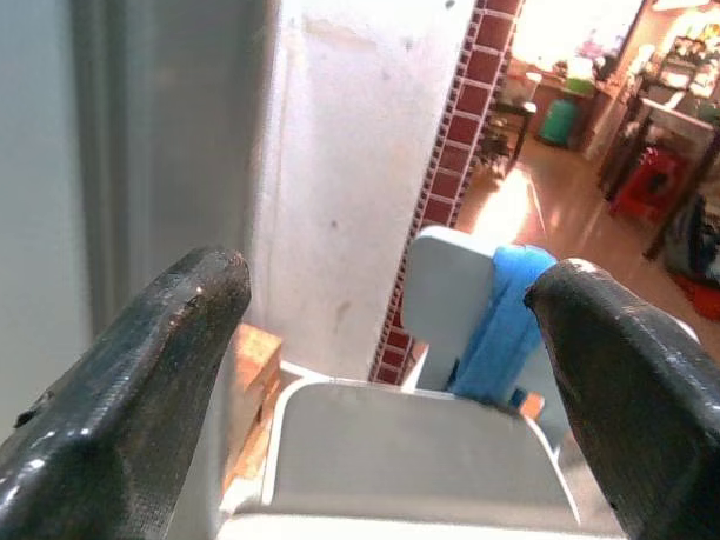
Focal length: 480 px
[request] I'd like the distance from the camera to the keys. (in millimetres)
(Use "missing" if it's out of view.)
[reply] missing
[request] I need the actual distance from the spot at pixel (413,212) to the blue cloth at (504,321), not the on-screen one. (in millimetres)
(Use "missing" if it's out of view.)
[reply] 363
